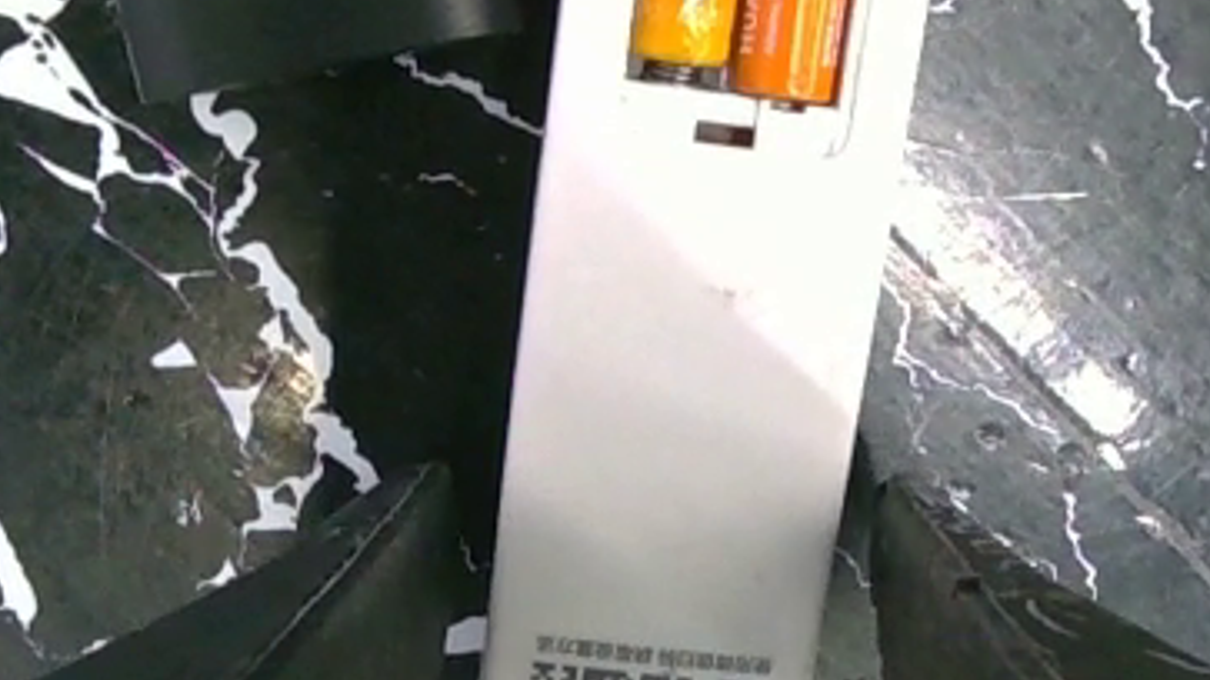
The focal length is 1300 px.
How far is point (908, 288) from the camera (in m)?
0.15
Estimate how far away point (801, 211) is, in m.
0.13
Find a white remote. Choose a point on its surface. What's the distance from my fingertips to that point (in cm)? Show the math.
Where the fingertips would meet: pixel (658, 501), depth ≈ 14.9 cm
White remote: pixel (688, 525), depth ≈ 13.5 cm
Forward = object depth - fingertip depth = 13.5 - 14.9 = -1.4 cm
Right of the fingertips ≈ 0.3 cm
Down from the fingertips ≈ 0.1 cm
Distance = sqrt(forward^2 + right^2 + down^2) = sqrt((-1.4)^2 + 0.3^2 + 0.1^2) = 1.4 cm
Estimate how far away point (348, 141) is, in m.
0.14
